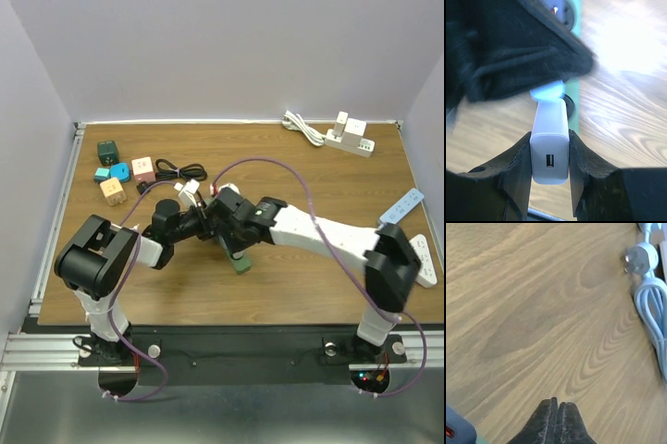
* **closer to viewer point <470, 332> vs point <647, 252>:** point <470, 332>
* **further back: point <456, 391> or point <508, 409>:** point <508, 409>
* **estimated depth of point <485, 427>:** 22.7 cm
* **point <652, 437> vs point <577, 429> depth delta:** 36.8 cm
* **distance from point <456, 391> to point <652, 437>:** 33.4 cm
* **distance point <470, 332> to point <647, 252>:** 30.1 cm
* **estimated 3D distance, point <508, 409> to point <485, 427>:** 2.3 cm
